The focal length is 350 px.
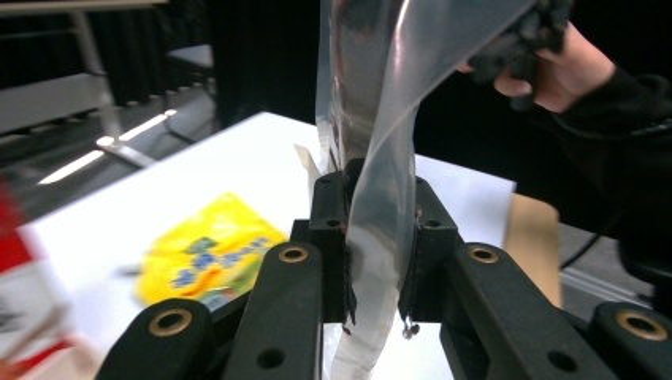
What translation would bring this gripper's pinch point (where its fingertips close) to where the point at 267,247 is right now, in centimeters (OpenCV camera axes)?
(-8.3, 5.4, 25.3)

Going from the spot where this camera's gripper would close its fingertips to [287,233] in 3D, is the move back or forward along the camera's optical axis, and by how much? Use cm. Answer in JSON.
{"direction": "forward", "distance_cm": 30.3}

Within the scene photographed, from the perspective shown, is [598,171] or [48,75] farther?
[48,75]

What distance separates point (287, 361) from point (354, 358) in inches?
2.25

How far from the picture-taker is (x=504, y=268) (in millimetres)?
69

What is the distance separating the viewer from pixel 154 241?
0.376 metres

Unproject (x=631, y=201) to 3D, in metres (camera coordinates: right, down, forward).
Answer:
(0.333, 0.013, 0.385)

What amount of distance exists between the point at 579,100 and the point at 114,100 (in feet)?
7.860

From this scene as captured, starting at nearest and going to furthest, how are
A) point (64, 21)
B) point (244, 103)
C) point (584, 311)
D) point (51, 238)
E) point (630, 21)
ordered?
point (51, 238) → point (630, 21) → point (584, 311) → point (244, 103) → point (64, 21)

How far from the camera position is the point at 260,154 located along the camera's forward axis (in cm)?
57.1

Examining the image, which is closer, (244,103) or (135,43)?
(244,103)

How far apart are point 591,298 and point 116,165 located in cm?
204.0

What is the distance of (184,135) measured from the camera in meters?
1.946

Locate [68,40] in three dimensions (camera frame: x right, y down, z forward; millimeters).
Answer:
(-1303, -733, 1664)

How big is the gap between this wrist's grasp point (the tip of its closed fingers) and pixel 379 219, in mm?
37

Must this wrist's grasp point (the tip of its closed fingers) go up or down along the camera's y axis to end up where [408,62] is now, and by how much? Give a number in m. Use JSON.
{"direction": "up", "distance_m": 0.032}

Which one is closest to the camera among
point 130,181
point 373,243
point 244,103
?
point 373,243

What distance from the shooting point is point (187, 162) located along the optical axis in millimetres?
536

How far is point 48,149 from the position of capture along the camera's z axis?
1735 millimetres

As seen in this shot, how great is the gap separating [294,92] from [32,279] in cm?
109.3

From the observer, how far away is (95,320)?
303 mm

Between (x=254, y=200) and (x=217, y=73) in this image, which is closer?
(x=254, y=200)

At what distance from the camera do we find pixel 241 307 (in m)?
0.071

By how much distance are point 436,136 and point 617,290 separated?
933 millimetres

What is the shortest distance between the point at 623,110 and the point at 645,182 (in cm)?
8.6

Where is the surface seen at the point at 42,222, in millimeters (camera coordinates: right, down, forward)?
(-346, 38, 401)

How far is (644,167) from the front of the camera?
1.175ft
